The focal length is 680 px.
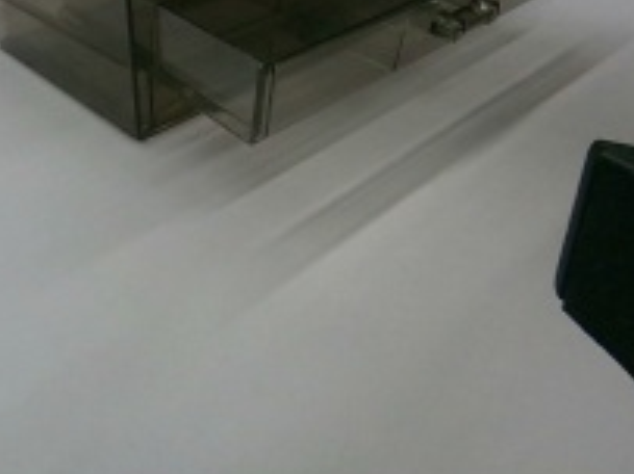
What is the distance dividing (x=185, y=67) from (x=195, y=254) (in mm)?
72

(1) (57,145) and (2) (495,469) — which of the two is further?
(1) (57,145)

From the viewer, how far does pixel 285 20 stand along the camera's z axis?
1.063 feet

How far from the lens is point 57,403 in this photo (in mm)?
192

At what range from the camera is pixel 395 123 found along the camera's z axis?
0.323 m

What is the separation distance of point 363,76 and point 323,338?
10.9cm

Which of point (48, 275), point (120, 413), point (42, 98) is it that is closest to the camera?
point (120, 413)

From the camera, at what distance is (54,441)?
0.600 feet

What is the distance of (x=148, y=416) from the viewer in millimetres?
193

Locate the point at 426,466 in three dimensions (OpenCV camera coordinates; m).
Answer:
(0.027, 0.060, 0.192)

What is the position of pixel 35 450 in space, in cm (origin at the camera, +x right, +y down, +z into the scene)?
(-7.7, 6.0, 18.0)

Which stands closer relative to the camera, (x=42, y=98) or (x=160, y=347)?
(x=160, y=347)

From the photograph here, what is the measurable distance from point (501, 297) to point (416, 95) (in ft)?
0.445

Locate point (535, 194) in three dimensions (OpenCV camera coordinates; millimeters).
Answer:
(84, -17, 289)

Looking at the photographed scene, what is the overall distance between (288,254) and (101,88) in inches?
4.82

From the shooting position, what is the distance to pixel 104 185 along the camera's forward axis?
0.272 meters

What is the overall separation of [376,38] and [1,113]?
18.1cm

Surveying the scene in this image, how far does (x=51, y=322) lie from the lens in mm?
214

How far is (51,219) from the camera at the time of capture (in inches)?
9.96

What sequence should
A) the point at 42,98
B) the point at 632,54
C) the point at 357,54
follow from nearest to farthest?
1. the point at 357,54
2. the point at 42,98
3. the point at 632,54

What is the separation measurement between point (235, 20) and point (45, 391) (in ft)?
0.611

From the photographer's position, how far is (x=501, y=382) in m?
0.216

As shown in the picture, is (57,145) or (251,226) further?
(57,145)
